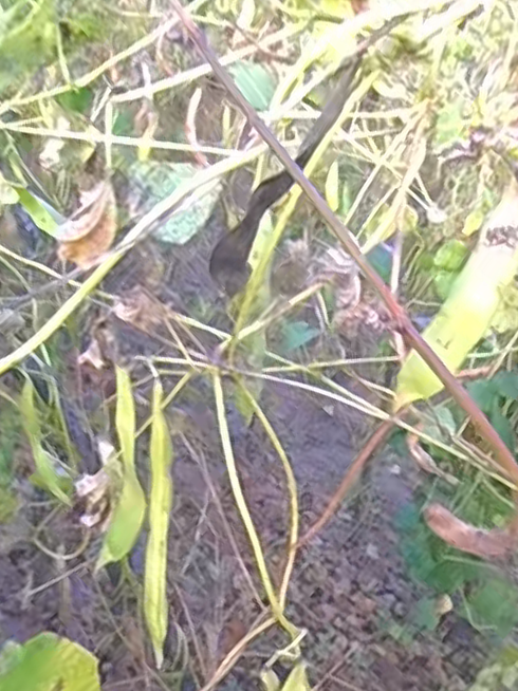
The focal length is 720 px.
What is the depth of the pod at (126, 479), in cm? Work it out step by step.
Edges: (124, 368), (104, 566)
Physical size ~ 10.4 cm
Size in pixels = sqrt((124 - 104)**2 + (566 - 368)**2) = 199 px
Depth = focal length * physical size / size in pixels = 720 * 10.4 / 199 = 37.6 cm
